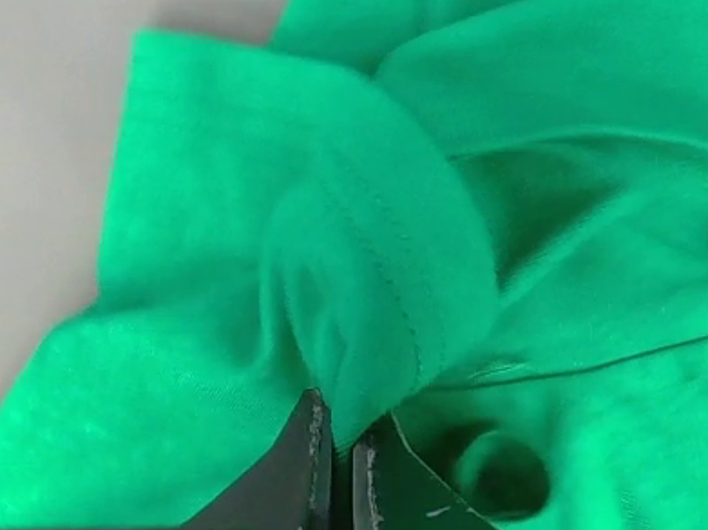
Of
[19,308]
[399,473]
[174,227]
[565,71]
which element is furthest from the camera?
[19,308]

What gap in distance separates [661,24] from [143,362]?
0.458 ft

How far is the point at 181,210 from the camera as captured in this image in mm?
176

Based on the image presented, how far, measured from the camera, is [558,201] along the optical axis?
6.14 inches

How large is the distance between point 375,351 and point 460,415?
0.174ft

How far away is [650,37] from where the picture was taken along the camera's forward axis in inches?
5.87

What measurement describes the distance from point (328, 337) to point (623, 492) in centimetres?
8.7

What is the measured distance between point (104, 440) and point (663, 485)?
142 millimetres

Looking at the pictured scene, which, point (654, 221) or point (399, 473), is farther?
point (654, 221)

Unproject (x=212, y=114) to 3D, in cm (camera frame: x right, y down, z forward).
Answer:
(-3.4, -3.5, 17.0)

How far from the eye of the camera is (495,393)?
166mm

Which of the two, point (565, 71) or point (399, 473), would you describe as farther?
point (565, 71)

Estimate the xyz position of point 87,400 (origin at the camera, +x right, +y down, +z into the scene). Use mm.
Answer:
(-70, 36, 183)

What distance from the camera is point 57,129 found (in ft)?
0.627

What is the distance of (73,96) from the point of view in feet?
0.617

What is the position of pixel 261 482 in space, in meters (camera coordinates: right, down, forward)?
(-0.012, 0.029, 0.092)

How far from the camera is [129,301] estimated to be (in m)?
0.182

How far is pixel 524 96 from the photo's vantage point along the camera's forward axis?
0.499 ft

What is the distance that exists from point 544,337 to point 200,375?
0.083 m

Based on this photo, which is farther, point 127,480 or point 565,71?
point 127,480

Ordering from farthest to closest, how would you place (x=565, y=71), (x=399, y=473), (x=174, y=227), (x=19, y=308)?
(x=19, y=308) > (x=174, y=227) > (x=565, y=71) > (x=399, y=473)

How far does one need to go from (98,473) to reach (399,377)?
107 mm

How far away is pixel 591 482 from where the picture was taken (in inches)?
6.48
